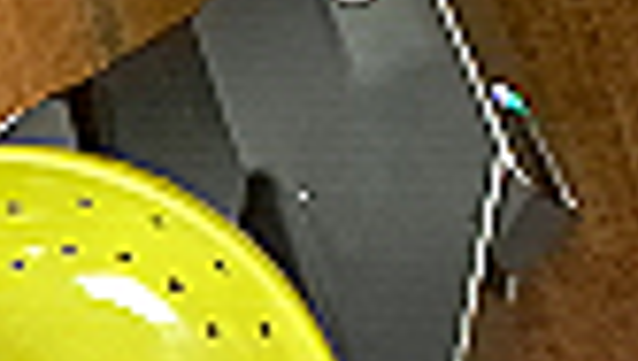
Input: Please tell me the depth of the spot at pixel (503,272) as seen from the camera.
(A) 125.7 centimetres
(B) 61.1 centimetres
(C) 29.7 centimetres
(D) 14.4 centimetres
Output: B
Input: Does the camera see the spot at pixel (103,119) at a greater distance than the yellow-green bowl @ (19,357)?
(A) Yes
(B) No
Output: A
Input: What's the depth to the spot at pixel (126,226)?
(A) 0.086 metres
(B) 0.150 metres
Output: B
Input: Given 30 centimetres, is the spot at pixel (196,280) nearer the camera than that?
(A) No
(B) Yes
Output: B
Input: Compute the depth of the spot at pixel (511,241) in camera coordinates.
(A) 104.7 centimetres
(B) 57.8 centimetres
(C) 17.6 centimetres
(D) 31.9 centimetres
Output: B
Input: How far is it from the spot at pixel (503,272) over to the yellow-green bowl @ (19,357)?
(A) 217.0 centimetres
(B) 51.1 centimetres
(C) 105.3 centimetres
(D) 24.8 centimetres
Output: B
